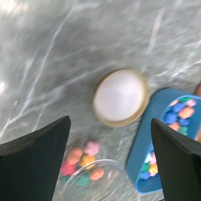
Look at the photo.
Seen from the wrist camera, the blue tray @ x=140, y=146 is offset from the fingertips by 1.7 inches right.
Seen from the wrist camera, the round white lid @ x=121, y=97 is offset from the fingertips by 0.5 inches right.
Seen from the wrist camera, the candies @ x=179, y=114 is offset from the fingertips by 4.4 inches right.
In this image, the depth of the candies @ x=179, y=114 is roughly 10.8 inches.
